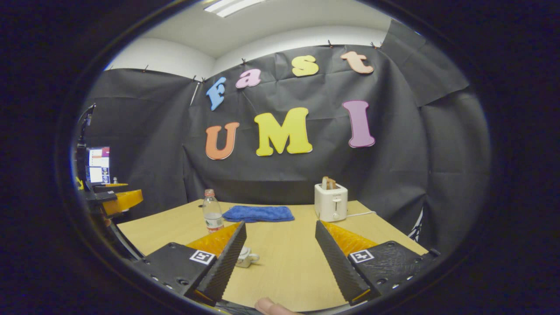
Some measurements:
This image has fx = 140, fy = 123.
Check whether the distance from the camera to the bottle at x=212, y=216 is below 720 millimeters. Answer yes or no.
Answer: yes
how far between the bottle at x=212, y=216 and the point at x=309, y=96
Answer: approx. 907 millimeters
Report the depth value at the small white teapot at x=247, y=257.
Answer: approx. 271 millimeters
